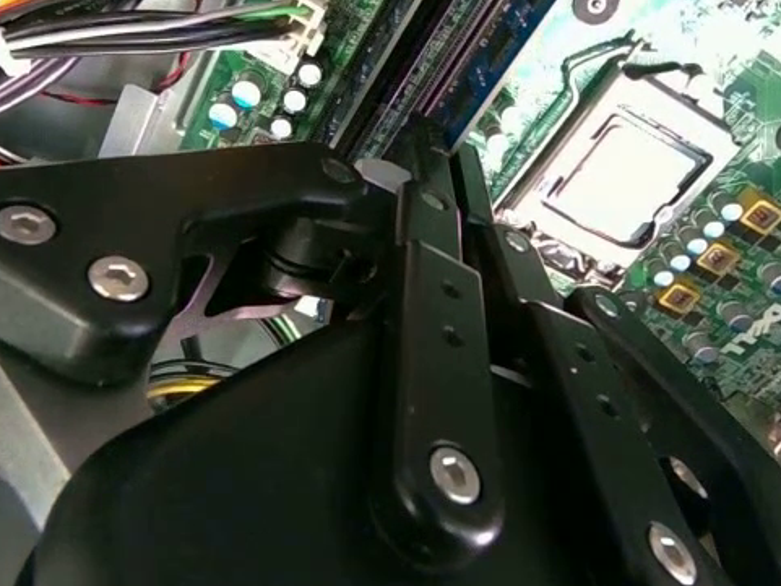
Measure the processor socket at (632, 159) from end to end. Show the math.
Physical span: about 5.5 cm
Edge pixels: (568, 246), (681, 95)
Span in the image = sqrt((681 - 568)^2 + (246 - 95)^2) = 189 px
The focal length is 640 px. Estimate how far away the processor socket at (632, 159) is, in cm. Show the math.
Depth = focal length * physical span / span in the image = 640 * 5.5 / 189 = 18.6 cm
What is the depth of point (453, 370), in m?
0.08
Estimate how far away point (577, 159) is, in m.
0.19
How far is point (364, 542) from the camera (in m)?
0.06
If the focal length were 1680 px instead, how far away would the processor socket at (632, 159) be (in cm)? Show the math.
Depth = focal length * physical span / span in the image = 1680 * 5.5 / 189 = 48.9 cm
